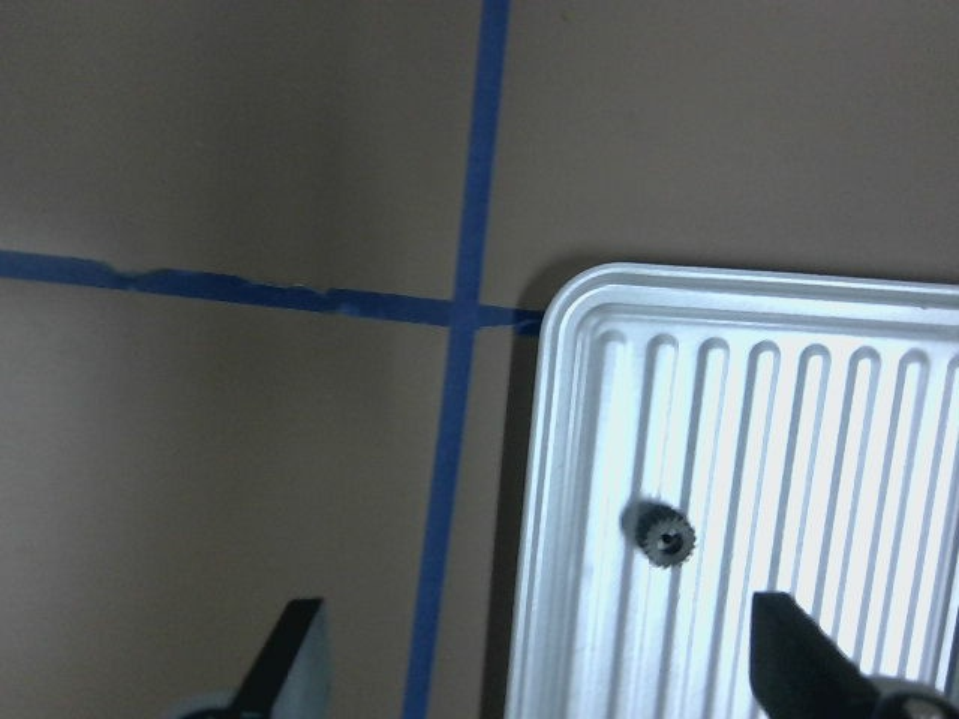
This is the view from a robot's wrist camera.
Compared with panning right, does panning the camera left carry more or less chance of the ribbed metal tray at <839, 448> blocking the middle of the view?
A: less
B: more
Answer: A
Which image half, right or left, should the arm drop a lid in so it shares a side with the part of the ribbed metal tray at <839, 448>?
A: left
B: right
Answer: B
